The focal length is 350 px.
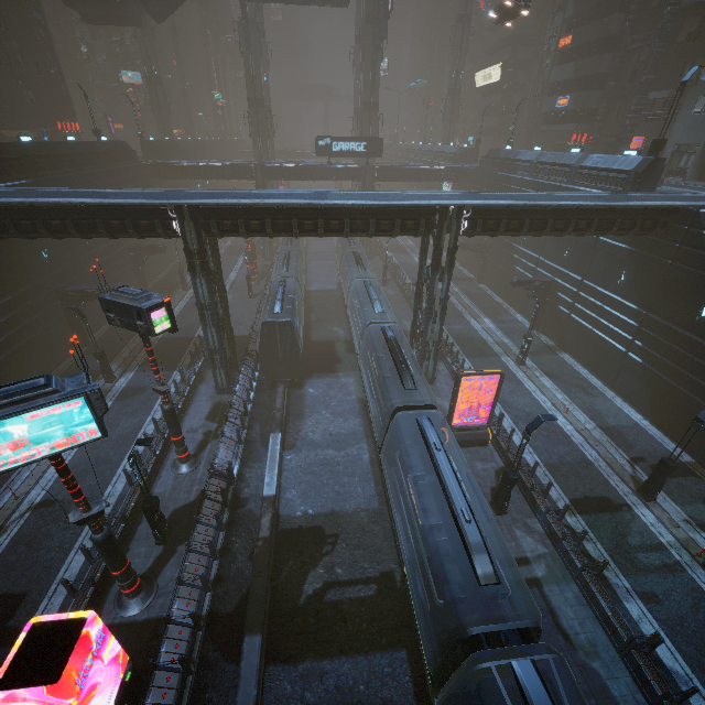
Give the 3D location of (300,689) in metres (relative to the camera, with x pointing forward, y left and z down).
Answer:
(11.84, 1.76, 11.31)

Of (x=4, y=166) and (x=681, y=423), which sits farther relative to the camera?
(x=4, y=166)

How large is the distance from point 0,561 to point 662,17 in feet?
200

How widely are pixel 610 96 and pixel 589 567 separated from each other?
44.7 metres

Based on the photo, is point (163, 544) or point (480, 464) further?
point (480, 464)

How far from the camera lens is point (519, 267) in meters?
35.4

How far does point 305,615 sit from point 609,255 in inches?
1111

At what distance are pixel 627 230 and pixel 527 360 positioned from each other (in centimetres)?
1094

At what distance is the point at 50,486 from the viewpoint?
17156mm

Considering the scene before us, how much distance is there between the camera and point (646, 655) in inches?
463

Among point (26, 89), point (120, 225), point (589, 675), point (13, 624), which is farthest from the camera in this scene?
point (26, 89)

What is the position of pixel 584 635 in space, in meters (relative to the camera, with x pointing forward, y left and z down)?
(12.38, -8.15, 9.93)

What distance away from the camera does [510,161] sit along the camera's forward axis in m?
36.8

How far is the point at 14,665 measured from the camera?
7.99m

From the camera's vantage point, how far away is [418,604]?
11141 mm

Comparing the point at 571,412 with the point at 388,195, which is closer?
the point at 388,195

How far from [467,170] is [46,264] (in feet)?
147

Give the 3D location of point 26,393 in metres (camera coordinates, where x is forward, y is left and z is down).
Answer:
(8.20, 7.57, 0.96)

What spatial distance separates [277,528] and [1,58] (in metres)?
50.4

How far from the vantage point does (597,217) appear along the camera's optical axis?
20078 mm

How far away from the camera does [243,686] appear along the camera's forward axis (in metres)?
11.3

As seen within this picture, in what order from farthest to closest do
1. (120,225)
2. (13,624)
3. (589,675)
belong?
(120,225) > (13,624) > (589,675)

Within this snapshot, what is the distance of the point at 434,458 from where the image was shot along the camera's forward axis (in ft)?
40.7
